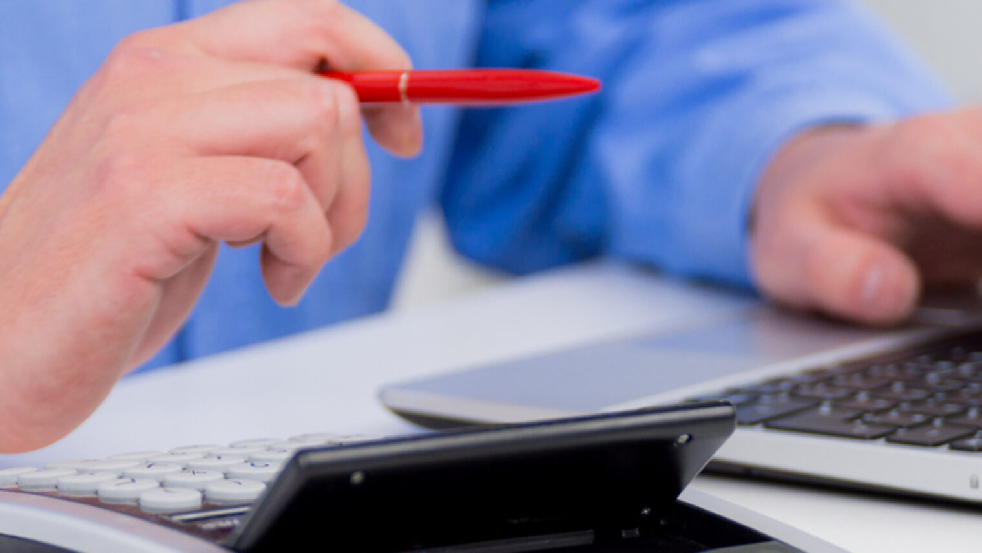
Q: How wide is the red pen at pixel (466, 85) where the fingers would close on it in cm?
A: 1.1 cm
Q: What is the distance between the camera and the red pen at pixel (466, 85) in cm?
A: 45.3 cm
